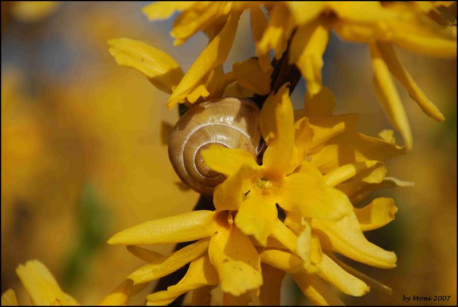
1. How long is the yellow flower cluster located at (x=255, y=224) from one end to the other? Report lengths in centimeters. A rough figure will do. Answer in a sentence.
My estimate is 5 cm.
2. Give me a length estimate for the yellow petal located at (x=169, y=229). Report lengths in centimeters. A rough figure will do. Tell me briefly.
2 cm or so.
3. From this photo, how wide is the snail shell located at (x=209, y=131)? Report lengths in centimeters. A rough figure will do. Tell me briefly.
Roughly 2 cm.
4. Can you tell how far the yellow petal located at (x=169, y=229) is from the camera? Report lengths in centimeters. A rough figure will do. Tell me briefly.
Roughly 15 cm.
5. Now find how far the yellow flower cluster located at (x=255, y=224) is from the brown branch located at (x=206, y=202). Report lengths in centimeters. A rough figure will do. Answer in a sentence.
I get 2 cm.
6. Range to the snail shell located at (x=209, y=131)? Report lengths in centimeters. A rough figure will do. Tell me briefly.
Roughly 15 cm.
